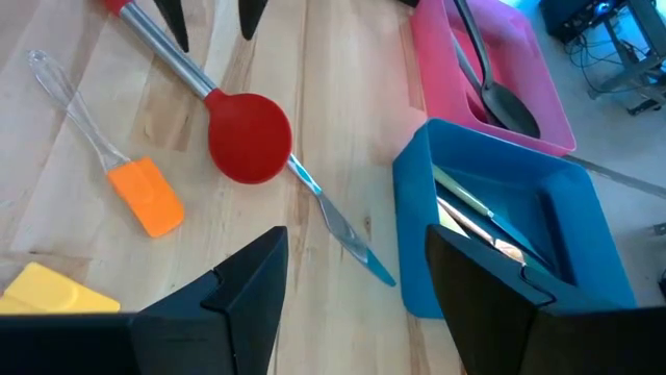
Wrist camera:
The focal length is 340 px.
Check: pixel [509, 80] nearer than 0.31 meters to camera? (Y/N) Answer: N.
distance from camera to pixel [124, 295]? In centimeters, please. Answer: 22.3
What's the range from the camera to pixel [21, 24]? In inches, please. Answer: 10.4
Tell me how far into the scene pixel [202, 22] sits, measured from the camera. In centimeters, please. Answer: 34.2
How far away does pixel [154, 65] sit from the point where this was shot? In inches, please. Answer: 11.8
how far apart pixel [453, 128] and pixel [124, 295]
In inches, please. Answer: 12.3
